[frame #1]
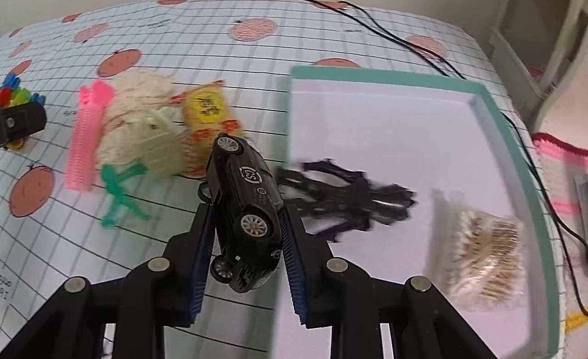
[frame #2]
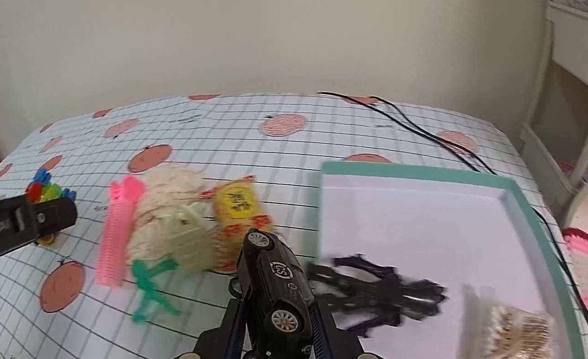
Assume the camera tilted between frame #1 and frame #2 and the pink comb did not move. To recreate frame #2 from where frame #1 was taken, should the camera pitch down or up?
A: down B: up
B
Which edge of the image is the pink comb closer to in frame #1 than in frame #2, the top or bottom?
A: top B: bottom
A
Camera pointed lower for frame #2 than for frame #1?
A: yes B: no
B
